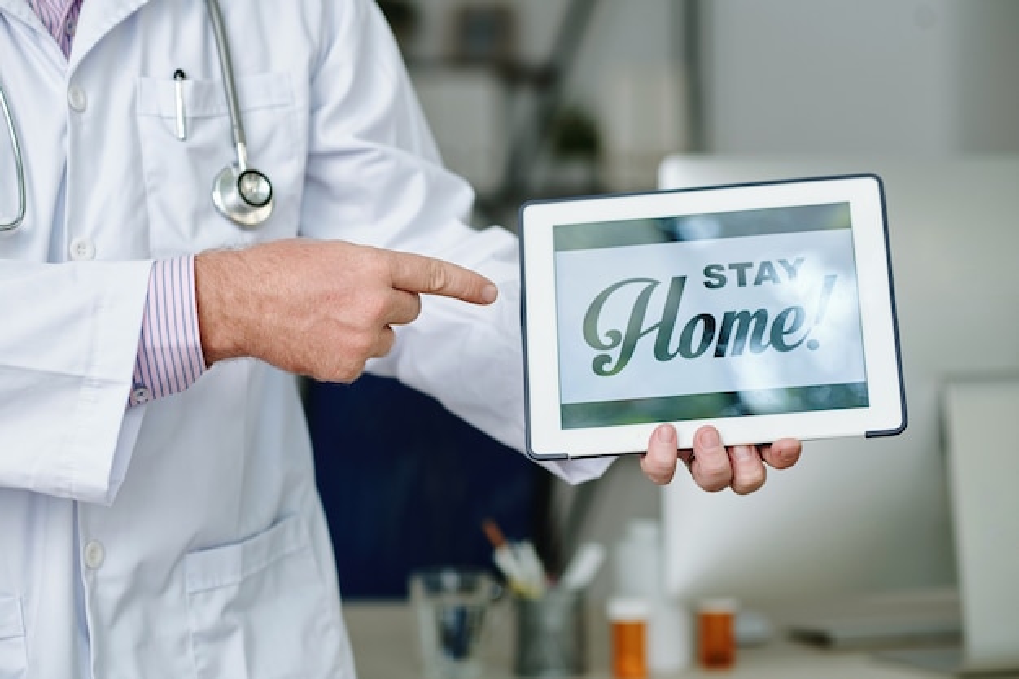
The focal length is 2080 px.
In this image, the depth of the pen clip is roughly 4.7 ft.
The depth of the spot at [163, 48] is 4.8 ft.
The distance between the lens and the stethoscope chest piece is 4.7 ft.
